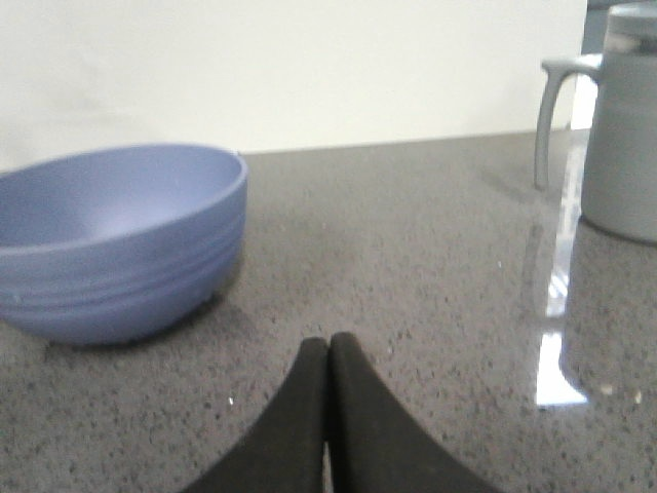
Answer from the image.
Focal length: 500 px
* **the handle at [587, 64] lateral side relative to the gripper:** Right
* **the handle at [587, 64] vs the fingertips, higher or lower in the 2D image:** Higher
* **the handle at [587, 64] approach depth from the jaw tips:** 221 mm
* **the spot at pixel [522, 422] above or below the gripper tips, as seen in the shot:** Below
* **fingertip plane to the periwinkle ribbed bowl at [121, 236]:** 88 mm
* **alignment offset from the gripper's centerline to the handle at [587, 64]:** 156 mm to the right, then 60 mm up
